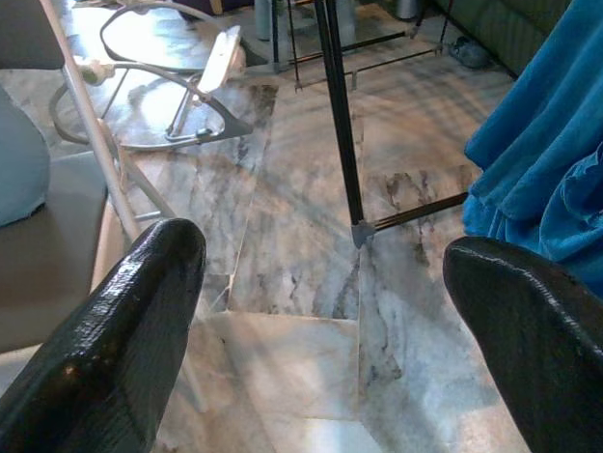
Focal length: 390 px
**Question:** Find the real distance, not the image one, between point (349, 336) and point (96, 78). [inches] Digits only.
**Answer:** 35.8

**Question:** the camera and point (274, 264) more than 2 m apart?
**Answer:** no

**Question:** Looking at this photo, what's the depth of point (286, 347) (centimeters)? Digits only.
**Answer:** 85.3

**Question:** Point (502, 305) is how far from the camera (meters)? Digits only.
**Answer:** 0.080

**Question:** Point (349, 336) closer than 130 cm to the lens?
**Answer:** yes

